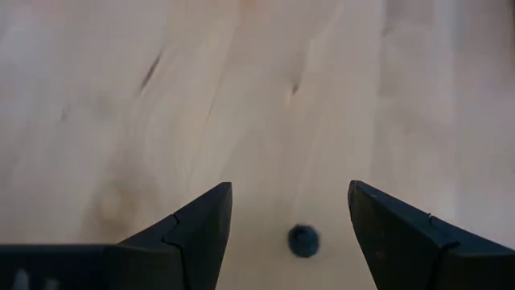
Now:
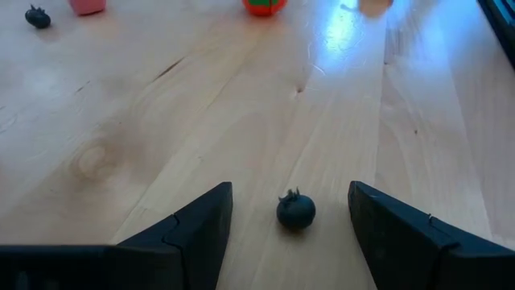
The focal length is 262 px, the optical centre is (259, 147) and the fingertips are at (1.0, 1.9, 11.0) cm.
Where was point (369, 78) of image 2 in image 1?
[366, 58]
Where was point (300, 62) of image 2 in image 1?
[292, 46]
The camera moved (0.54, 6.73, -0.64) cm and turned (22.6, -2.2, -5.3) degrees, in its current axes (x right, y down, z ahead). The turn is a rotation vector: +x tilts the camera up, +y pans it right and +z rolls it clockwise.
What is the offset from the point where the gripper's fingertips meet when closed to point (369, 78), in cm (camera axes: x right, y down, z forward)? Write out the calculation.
In image 1: (366, 58)
Lens distortion: small
Without the rotation = (366, 58) rotated by (-22.6, 2.2, 5.3) degrees = (376, 174)
Shift in y = 174 - 78 = 96 px
Pixels from centre = 174 - 147 = 27 px
Depth = (focal length * move down - pixels from centre * move ahead) / shift = (262 * 6.73 - 27 * (-0.64)) / 96 = (1763.26 - (-17.28)) / 96 = 1780.54 / 96 = 18.5 cm
Right of the camera = (x - centre x) * depth / focal length = (369 - 259) * 18.5 / 262 = 7.8 cm
Down from the camera = (y - centre y) * depth / focal length = (78 - 147) * 18.5 / 262 = -4.9 cm
Offset = (right, down, depth) - fingertips = (7.8, -4.9, 18.5) - (1.0, 1.9, 11.0) = (6.8, -6.8, 7.5) cm
Between the fingers? no
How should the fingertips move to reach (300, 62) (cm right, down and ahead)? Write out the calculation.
In image 1: (292, 46)
Lens distortion: small
Without the rotation = (292, 46) rotated by (-22.6, 2.2, 5.3) degrees = (304, 157)
Shift in y = 157 - 62 = 95 px
Pixels from centre = 157 - 147 = 10 px
Depth = (focal length * move down - pixels from centre * move ahead) / shift = (262 * 6.73 - 10 * (-0.64)) / 95 = (1763.26 - (-6.4)) / 95 = 1769.66 / 95 = 18.6 cm
Right of the camera = (x - centre x) * depth / focal length = (300 - 259) * 18.6 / 262 = 2.9 cm
Down from the camera = (y - centre y) * depth / focal length = (62 - 147) * 18.6 / 262 = -6.0 cm
Offset = (right, down, depth) - fingertips = (2.9, -6.0, 18.6) - (1.0, 1.9, 11.0) = (1.9, -7.9, 7.6) cm
Between the fingers? no
